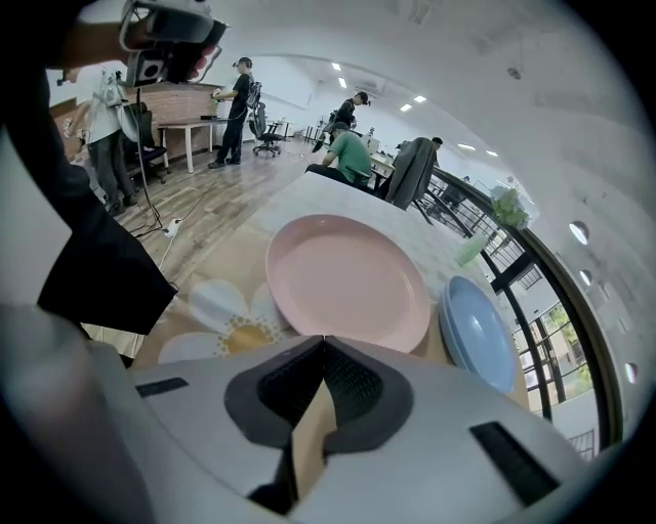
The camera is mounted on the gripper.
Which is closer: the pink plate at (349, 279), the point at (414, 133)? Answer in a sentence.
Comparing the pink plate at (349, 279) and the point at (414, 133), the smaller distance from the camera belongs to the pink plate at (349, 279).

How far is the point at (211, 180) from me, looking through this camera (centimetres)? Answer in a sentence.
Measured from the camera, the point at (211, 180) is 169.9 cm away.

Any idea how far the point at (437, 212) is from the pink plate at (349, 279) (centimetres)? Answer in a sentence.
The distance from the point at (437, 212) to the pink plate at (349, 279) is 413.2 cm.

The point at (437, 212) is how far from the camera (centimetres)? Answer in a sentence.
The camera is separated from the point at (437, 212) by 318.9 cm.

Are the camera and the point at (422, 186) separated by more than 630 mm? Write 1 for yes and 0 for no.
1

